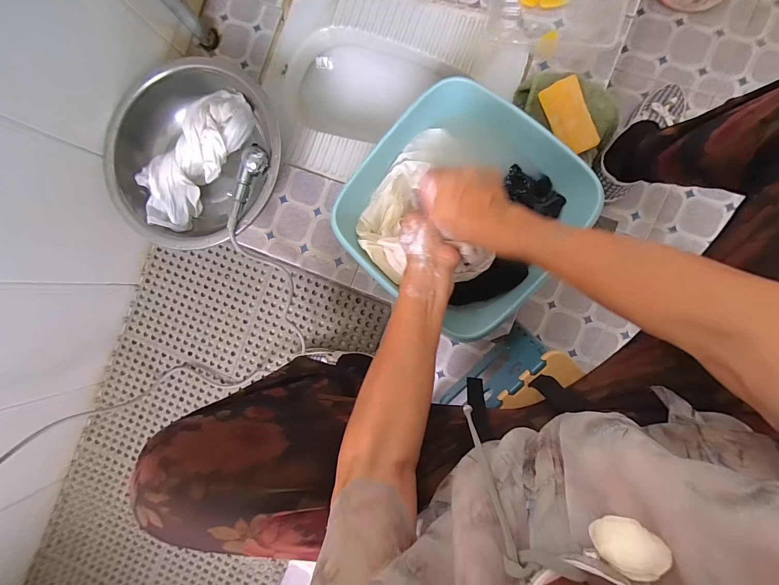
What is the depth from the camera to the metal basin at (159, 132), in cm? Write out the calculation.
Edges: (191, 56), (191, 249)
Real size across the view ≈ 35.5 cm
Size in pixels = 249 − 56 = 193 px
Focal length ≈ 340 px
Distance from the camera = focal length × real size / size in pixels = 340 × 35.5 / 193 = 62.5 cm
